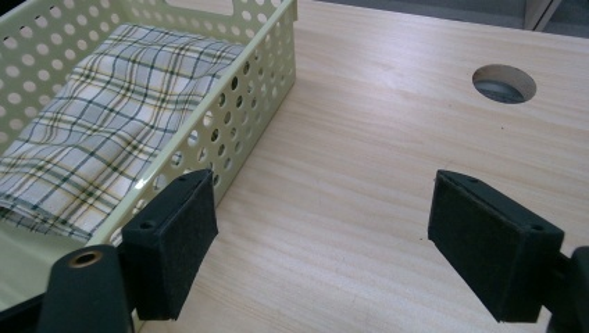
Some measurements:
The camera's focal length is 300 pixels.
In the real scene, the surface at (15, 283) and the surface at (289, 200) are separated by 7.4 in, point to point.
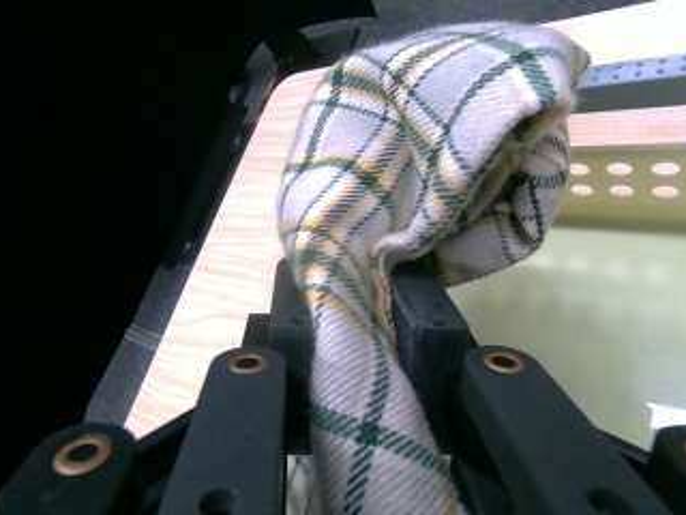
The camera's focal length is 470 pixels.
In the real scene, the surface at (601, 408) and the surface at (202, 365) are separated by 9.4 in, point to point.
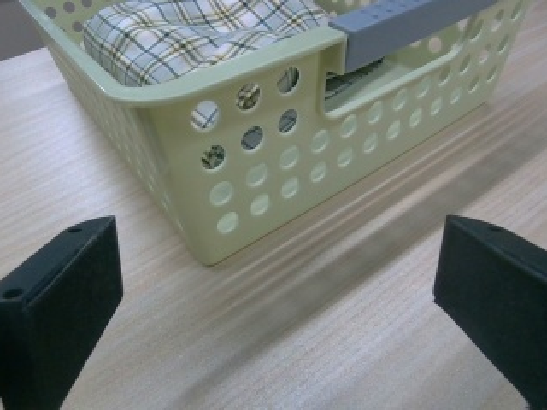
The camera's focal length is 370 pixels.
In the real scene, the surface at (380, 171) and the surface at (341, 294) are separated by 3.5 in, point to point.
